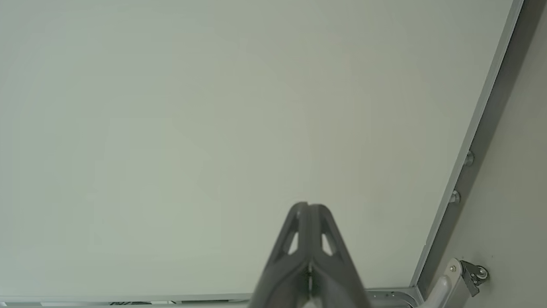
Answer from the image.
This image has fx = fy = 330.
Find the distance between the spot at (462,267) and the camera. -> 65.4cm
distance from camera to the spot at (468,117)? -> 63.3cm
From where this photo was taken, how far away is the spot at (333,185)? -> 70.9cm
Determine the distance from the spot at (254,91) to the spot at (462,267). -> 57.1cm
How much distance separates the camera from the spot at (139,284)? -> 83.7cm
